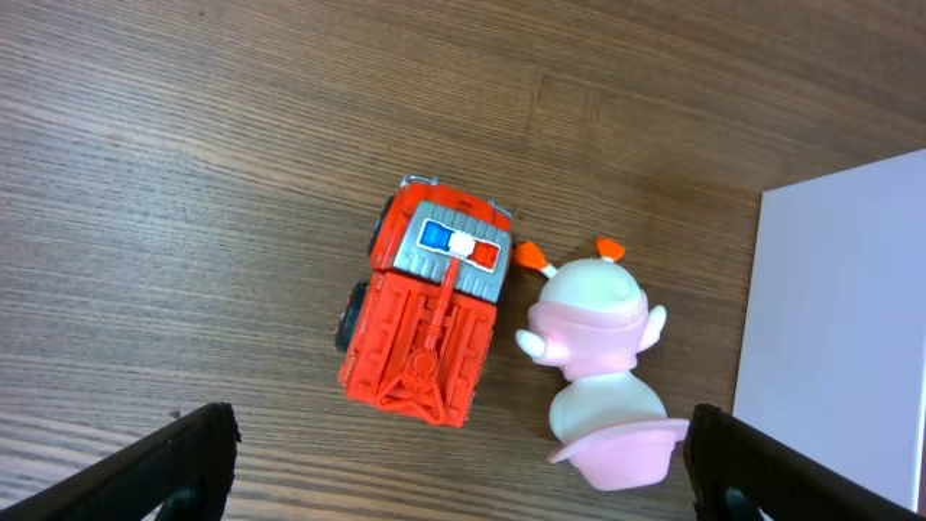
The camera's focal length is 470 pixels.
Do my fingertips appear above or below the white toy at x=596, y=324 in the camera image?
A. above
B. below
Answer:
B
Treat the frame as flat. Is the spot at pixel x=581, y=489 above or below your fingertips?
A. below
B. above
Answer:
A
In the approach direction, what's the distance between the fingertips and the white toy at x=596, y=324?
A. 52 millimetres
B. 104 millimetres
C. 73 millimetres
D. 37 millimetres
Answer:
B
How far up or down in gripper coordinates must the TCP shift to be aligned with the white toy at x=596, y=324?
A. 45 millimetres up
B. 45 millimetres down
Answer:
B
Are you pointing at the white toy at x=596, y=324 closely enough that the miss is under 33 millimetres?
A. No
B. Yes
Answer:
A
